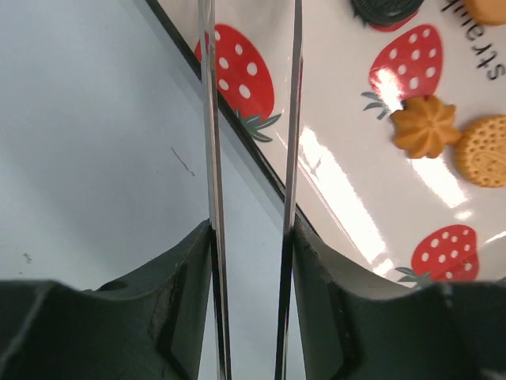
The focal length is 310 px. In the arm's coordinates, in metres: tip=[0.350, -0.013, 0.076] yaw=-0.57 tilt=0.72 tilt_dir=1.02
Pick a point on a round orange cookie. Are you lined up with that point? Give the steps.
Round orange cookie: at (480, 150)
Spot straight below the gripper: (255, 201)
Gap right in the picture ≈ 0.147 m
Gap up in the picture ≈ 0.035 m
Picture right, in the arm's axes = (cos(yaw), sin(yaw)) = (cos(-0.57), sin(-0.57)) = (0.842, -0.540)
Picture up, in the arm's axes = (-sin(yaw), cos(yaw)) = (0.540, 0.842)
Move = gap right × picture right + gap up × picture up = 0.147 × (0.842, -0.540) + 0.035 × (0.540, 0.842) = (0.143, -0.050) m
New position = tip + move = (0.350, -0.013) + (0.143, -0.050) = (0.493, -0.063) m
Distance to move = √(0.143² + (-0.050)²) = 0.151 m
Lined up (within 0.02 m)? 0.151 ≥ 0.02, so no
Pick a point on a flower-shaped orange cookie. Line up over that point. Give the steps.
Flower-shaped orange cookie: at (424, 126)
Spot straight below the gripper: (255, 201)
Gap right in the picture ≈ 0.109 m
Gap up in the picture ≈ 0.051 m
Picture right, in the arm's axes = (cos(yaw), sin(yaw)) = (cos(-0.57), sin(-0.57)) = (0.842, -0.540)
Picture up, in the arm's axes = (-sin(yaw), cos(yaw)) = (0.540, 0.842)
Move = gap right × picture right + gap up × picture up = 0.109 × (0.842, -0.540) + 0.051 × (0.540, 0.842) = (0.119, -0.016) m
New position = tip + move = (0.350, -0.013) + (0.119, -0.016) = (0.469, -0.029) m
Distance to move = √(0.119² + (-0.016)²) = 0.120 m
Already lined up (within 0.02 m)? 0.120 ≥ 0.02, so no
